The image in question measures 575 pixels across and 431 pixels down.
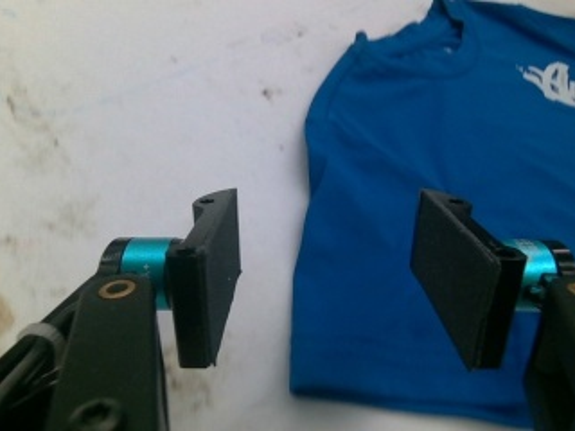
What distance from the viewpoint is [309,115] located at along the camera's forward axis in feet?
0.720

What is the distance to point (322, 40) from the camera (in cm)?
27.6

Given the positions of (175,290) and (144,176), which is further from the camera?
(144,176)

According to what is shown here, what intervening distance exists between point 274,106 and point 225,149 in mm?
46

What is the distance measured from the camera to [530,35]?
34.4cm

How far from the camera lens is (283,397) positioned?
135mm

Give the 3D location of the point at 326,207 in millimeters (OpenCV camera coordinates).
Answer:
(18, -4, 185)

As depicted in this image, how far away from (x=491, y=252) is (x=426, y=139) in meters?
0.173

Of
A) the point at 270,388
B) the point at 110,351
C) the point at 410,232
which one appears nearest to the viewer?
the point at 110,351

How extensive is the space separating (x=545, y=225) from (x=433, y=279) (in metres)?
0.159

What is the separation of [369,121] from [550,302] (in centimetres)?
17.8

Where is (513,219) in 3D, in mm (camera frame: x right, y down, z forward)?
(122, 2, 208)

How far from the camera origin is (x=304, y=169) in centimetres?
20.0

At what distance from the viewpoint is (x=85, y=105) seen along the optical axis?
195mm

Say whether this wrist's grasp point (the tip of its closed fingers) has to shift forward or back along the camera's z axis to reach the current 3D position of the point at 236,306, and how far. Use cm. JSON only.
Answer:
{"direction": "forward", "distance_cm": 3.9}

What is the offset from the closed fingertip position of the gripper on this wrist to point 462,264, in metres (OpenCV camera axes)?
(0.026, 0.009, -0.029)

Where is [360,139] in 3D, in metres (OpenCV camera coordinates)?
(0.041, -0.043, 0.217)

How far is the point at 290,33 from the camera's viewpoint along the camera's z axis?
274mm

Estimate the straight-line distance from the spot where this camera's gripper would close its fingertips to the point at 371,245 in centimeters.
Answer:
7.4

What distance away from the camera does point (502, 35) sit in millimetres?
336

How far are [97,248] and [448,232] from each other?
5.04 inches

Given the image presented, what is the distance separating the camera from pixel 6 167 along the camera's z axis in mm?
165

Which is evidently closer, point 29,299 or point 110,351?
point 110,351

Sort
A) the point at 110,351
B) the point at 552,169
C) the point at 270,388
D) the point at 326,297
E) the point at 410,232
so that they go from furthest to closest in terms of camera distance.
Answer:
the point at 552,169 > the point at 410,232 > the point at 326,297 > the point at 270,388 > the point at 110,351

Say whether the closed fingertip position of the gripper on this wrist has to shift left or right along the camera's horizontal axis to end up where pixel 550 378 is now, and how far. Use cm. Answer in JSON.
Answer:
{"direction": "right", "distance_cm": 3.6}

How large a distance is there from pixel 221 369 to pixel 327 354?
0.130 feet

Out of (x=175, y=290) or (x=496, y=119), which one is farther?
(x=496, y=119)
